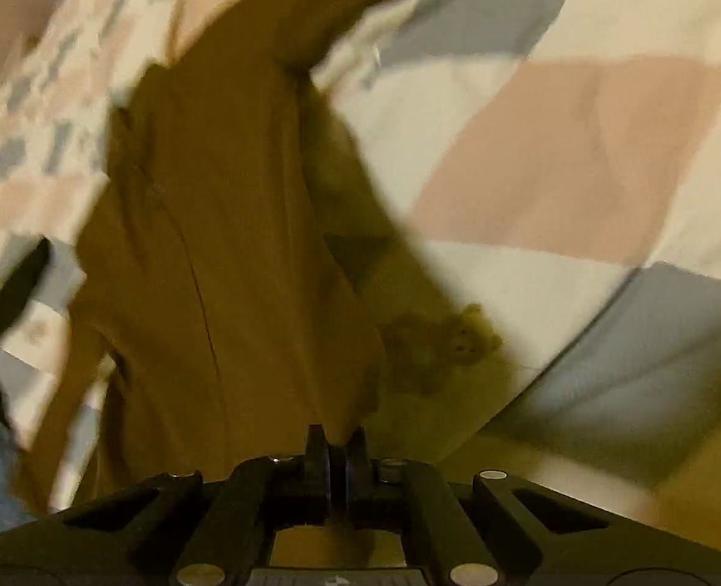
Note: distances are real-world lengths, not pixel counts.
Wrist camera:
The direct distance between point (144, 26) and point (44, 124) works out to 16.9 inches.
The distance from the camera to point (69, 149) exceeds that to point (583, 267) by 16.9 inches.
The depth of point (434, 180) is 10.1 inches.
